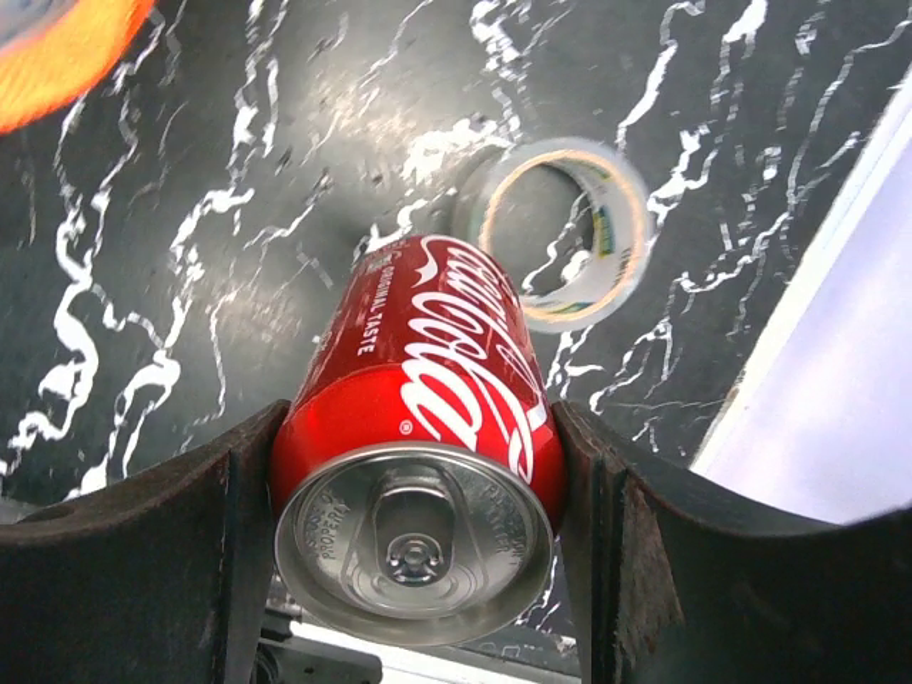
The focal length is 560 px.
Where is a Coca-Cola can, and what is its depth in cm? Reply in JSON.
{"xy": [419, 476], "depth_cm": 10.0}
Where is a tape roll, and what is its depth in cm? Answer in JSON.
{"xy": [609, 181], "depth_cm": 27.7}
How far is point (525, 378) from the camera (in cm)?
12.6
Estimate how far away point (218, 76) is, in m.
0.266
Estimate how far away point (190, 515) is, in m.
0.080
